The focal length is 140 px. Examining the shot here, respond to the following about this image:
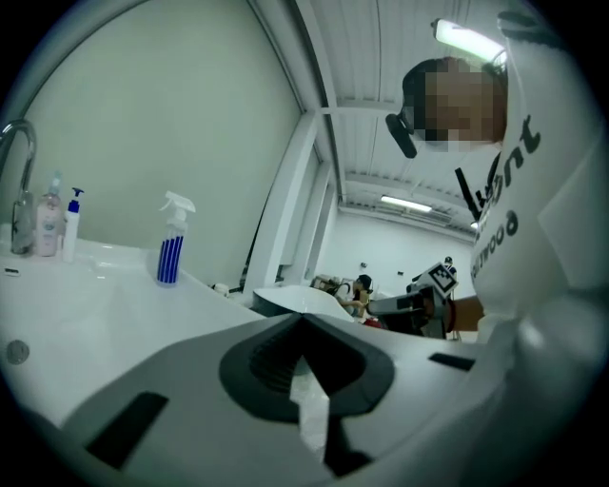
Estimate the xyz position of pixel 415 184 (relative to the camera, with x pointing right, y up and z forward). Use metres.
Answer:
(2.236, 1.172, 2.270)

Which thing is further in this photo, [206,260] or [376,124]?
[376,124]

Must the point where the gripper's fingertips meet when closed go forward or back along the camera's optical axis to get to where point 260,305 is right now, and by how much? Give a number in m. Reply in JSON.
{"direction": "forward", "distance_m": 0.649}

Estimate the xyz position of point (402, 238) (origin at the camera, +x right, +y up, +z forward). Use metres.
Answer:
(2.756, 0.146, 3.429)

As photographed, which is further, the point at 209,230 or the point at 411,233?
the point at 411,233

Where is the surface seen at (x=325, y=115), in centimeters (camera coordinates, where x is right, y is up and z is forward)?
(32.1, 167.5, 149.6)

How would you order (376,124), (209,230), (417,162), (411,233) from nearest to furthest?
(209,230)
(376,124)
(417,162)
(411,233)

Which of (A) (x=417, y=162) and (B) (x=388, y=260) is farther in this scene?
(B) (x=388, y=260)

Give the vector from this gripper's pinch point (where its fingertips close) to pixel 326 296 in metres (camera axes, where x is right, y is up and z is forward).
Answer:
(0.303, -0.591, 1.571)

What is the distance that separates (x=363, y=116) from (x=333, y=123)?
1.388 feet

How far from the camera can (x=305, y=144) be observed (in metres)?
1.29

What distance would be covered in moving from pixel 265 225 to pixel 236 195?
0.39 metres

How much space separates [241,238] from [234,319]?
2.983 feet

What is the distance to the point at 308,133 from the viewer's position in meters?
1.29

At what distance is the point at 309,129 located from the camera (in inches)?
50.35

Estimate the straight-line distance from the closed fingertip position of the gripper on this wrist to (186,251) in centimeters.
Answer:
85.9

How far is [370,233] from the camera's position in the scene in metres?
3.68

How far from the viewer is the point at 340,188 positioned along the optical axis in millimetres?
3228

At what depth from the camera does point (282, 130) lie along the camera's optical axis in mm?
1143

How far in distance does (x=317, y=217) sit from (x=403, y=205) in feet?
8.37

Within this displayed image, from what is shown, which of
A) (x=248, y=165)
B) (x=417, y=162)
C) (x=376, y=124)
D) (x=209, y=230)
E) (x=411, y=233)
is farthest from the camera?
(x=411, y=233)

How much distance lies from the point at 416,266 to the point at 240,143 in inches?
174.69

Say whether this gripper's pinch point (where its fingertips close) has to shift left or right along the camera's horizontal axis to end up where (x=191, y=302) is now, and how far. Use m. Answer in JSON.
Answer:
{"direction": "left", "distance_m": 0.262}

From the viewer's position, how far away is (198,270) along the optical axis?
778 mm

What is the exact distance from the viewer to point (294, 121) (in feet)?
4.13

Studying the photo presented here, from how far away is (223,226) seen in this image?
89.4cm

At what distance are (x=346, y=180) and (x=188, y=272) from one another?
9.832 ft
